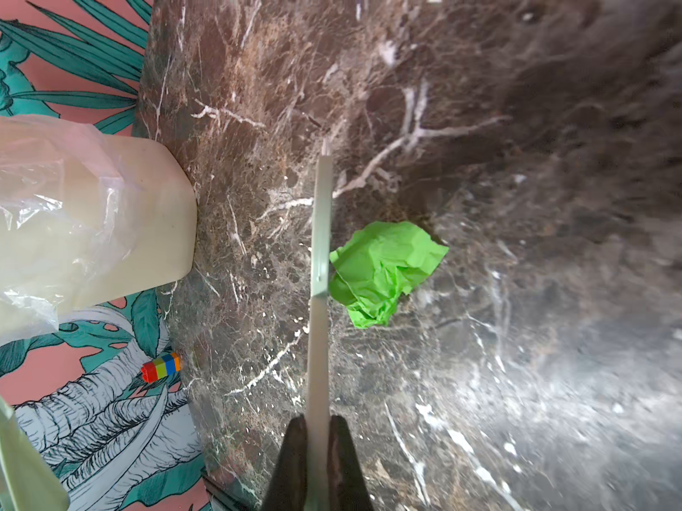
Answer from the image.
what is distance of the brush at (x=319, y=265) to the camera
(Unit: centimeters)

approx. 11.9 centimeters

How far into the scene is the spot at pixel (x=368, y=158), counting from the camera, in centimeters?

approx. 19.6 centimeters

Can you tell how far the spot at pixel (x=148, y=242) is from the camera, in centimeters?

approx. 35.7 centimeters

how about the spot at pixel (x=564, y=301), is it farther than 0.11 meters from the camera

yep

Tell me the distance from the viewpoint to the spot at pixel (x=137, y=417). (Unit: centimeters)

approx. 61.0 centimeters

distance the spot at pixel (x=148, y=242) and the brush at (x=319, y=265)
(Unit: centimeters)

approx. 34.2 centimeters

